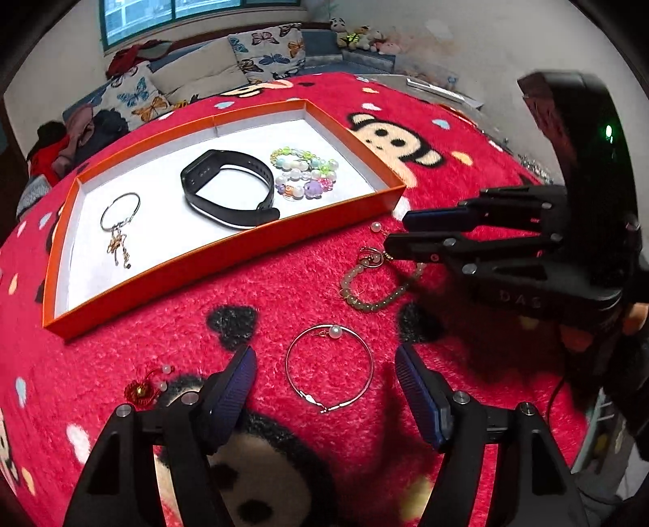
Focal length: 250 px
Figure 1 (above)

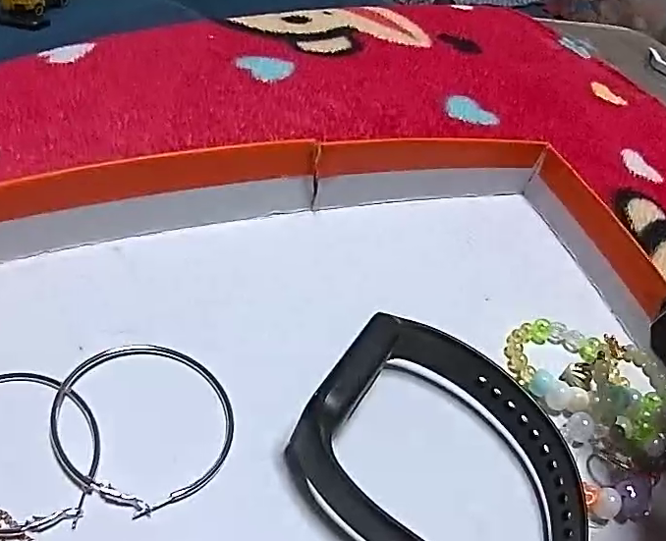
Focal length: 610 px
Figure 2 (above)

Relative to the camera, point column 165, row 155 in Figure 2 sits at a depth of 19.2 cm.
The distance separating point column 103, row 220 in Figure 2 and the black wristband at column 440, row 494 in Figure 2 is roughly 13.8 cm.
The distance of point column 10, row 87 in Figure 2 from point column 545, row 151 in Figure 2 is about 26.2 cm.
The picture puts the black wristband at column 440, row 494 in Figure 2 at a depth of 16.0 cm.
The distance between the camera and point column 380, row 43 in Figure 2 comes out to 37.5 cm.
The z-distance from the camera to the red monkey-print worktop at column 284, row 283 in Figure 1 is 16.0 cm.
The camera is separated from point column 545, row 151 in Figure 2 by 26.4 cm.
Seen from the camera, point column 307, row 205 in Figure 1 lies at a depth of 19.4 cm.
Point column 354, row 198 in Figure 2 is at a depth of 23.8 cm.
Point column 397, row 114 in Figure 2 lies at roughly 30.7 cm from the camera.
